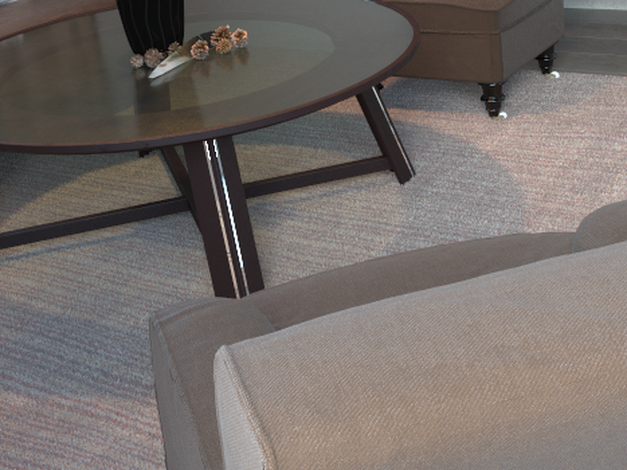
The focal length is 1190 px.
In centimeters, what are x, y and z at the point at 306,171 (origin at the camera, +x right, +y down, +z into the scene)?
(-2, -18, 327)

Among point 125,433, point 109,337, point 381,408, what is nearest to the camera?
point 381,408

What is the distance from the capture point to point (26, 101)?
2793 mm

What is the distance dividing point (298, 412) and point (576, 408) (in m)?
0.22

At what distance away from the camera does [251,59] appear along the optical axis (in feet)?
9.52

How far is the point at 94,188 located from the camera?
3539 mm

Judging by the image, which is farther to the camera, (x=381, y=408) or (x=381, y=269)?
(x=381, y=269)

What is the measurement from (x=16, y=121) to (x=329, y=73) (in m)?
0.72

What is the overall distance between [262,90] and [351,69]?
0.73ft

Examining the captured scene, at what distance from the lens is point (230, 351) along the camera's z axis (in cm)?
103

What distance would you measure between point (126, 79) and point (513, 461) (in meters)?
2.05

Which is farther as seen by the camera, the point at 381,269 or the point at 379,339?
the point at 381,269

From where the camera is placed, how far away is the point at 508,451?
3.20 feet

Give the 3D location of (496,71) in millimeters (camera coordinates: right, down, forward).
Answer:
(545, -488, 3561)

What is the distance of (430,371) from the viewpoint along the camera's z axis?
98cm

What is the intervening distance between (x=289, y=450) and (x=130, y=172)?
9.09ft

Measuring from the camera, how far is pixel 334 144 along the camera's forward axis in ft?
12.0

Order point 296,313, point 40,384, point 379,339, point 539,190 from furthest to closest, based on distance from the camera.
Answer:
point 539,190, point 40,384, point 296,313, point 379,339

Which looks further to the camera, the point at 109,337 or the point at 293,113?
the point at 109,337

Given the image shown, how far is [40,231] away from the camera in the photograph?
3108 millimetres

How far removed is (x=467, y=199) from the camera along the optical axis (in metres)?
3.17

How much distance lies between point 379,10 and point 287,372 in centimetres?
234

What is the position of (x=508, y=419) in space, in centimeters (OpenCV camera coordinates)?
(15, 14, 96)
